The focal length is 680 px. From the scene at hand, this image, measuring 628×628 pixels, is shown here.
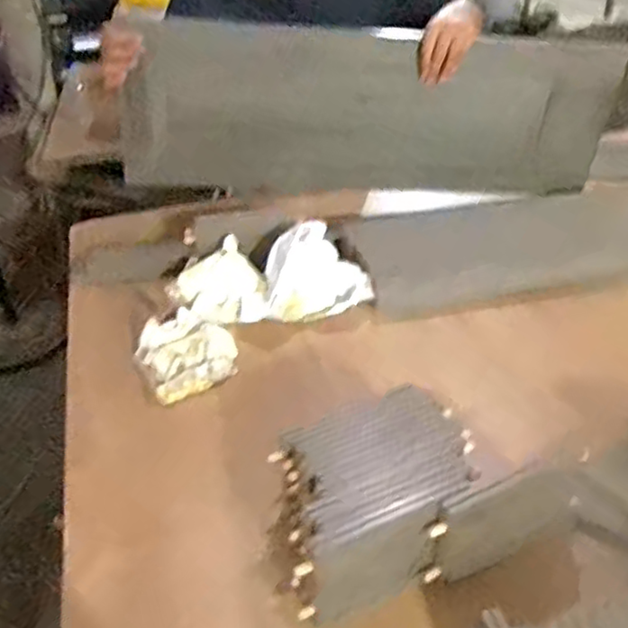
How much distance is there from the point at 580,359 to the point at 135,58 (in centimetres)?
85.2

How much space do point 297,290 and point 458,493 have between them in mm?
445

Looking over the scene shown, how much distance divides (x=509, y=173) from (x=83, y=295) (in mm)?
800

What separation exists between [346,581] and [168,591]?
0.745ft

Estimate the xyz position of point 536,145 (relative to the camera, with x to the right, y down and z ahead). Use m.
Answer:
(0.405, -0.306, 1.210)

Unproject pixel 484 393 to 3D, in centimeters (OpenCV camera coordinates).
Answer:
(21.7, 10.0, 86.5)

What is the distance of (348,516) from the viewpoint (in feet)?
1.90

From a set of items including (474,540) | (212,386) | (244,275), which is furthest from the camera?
(244,275)

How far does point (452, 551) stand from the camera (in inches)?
24.40

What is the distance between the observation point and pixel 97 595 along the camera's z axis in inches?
27.96

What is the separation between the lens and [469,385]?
2.876 feet

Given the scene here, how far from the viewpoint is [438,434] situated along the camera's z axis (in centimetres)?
66.5

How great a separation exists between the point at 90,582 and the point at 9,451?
4.525 ft

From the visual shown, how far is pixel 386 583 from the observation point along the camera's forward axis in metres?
0.62

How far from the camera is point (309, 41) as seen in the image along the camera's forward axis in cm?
126.6

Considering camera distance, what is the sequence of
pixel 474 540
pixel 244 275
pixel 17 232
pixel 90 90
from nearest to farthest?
pixel 474 540
pixel 244 275
pixel 90 90
pixel 17 232

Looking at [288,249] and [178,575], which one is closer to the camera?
[178,575]

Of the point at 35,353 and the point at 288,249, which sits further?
the point at 35,353

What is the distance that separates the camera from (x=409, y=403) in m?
0.70

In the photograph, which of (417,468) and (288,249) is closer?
(417,468)

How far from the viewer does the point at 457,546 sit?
61.8 centimetres

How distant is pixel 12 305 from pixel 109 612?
1.98 m

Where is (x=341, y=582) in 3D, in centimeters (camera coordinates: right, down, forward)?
(2.3, 23.0, 59.5)
